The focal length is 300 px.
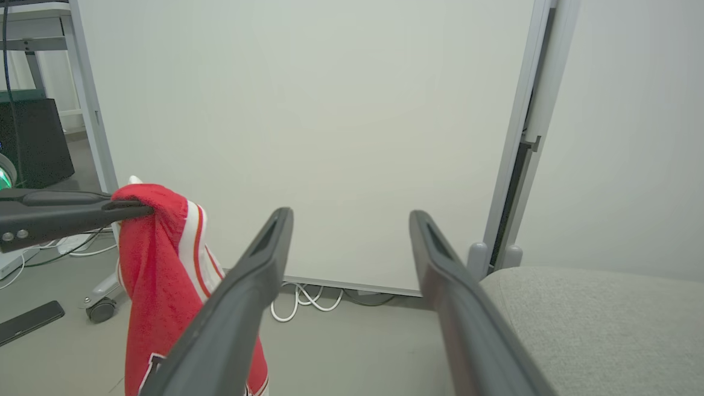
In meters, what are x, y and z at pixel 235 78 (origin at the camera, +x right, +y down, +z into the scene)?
(-0.257, -0.263, 0.650)

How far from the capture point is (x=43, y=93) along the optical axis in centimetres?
162.7

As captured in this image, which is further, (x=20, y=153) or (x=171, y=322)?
(x=20, y=153)

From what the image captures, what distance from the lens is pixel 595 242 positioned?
673 millimetres

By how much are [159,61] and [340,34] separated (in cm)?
41.8

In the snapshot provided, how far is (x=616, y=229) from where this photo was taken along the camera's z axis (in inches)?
25.69

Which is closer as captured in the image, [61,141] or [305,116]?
[305,116]

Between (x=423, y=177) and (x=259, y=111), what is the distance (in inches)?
15.84

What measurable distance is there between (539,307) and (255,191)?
0.636 meters

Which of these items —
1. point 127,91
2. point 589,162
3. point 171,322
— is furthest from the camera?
point 127,91

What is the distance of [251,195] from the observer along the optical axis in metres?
0.754

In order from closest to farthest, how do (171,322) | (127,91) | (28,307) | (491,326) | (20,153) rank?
(491,326), (171,322), (127,91), (28,307), (20,153)

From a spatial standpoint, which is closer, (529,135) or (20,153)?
(529,135)

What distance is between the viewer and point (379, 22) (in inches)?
22.55

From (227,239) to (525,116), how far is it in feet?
2.582

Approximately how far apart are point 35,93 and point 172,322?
7.386ft

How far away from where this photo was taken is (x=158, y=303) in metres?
0.205

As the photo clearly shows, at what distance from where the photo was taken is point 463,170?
0.657 meters

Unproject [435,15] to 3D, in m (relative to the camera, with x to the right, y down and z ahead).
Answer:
(0.157, -0.344, 0.554)

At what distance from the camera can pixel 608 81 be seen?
0.547 metres

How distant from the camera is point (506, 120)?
0.607 m

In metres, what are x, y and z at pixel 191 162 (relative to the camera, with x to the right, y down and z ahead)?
(-0.405, -0.090, 0.741)

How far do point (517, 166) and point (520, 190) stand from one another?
5.4 centimetres
